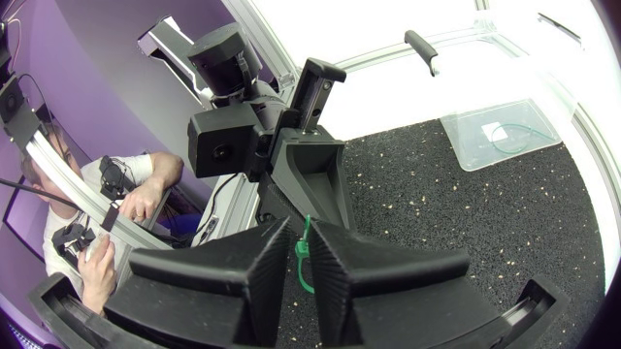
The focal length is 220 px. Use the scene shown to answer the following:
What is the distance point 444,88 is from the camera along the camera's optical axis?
0.18 metres

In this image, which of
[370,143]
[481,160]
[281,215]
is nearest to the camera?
[281,215]

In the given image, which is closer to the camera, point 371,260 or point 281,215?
point 371,260

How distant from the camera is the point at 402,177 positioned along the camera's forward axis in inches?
12.42

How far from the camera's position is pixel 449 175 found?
0.27 m

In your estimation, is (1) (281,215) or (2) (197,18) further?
(2) (197,18)

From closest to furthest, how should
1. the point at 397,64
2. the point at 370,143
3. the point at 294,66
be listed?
1. the point at 370,143
2. the point at 397,64
3. the point at 294,66

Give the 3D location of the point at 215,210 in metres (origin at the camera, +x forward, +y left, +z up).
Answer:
(0.522, 0.216, -0.120)

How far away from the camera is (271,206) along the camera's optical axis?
6.18 inches

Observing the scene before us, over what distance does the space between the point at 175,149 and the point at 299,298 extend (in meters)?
1.42

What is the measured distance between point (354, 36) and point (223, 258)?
739mm

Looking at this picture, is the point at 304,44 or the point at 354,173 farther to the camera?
the point at 304,44

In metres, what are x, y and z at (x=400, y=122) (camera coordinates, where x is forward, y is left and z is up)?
(0.411, -0.201, 0.083)

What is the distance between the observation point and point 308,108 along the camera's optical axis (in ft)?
0.47

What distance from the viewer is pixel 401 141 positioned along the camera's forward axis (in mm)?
362

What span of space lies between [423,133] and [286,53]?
0.54 m

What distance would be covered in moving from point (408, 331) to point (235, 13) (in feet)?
2.56

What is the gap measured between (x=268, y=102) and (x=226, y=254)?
0.16 metres

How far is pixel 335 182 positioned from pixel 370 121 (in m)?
0.35

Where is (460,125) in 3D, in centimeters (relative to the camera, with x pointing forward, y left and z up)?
(20.6, -18.6, 4.5)

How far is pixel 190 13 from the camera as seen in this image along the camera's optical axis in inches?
46.78

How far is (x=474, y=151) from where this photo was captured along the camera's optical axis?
261 millimetres

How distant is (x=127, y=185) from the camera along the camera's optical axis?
0.55 m
